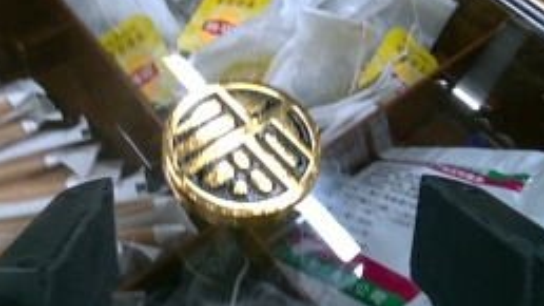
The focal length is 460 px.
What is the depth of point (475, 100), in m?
0.184
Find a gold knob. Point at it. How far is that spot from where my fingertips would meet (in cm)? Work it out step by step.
Where the fingertips would meet: at (263, 199), depth: about 11.2 cm
Gold knob: at (241, 153), depth: about 9.2 cm
Forward = object depth - fingertip depth = 9.2 - 11.2 = -2.0 cm
Right of the fingertips: about -0.6 cm
Down from the fingertips: about -1.1 cm
Total distance = sqrt(forward^2 + right^2 + down^2) = sqrt((-2.0)^2 + (-0.6)^2 + (-1.1)^2) = 2.4 cm
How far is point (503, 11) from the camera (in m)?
0.160
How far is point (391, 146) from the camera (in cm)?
17.6
